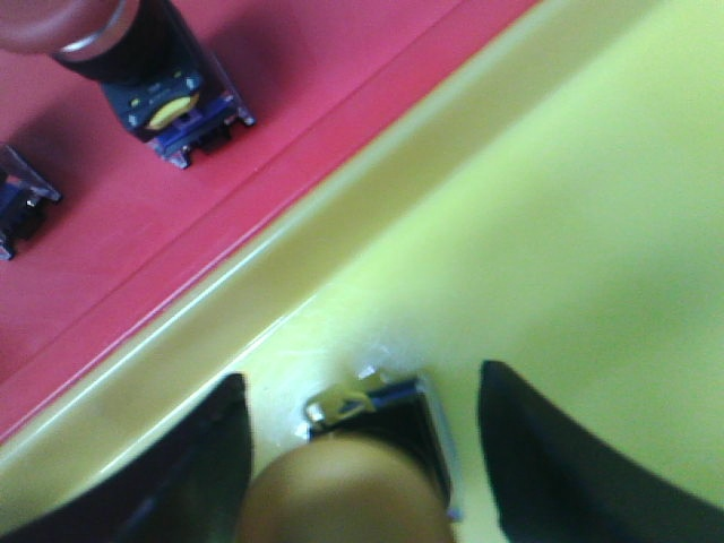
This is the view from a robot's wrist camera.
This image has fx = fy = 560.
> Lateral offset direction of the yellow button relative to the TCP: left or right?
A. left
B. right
A
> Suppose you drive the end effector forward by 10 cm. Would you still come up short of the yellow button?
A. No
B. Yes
A
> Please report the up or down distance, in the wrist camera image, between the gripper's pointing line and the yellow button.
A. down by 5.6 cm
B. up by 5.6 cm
B
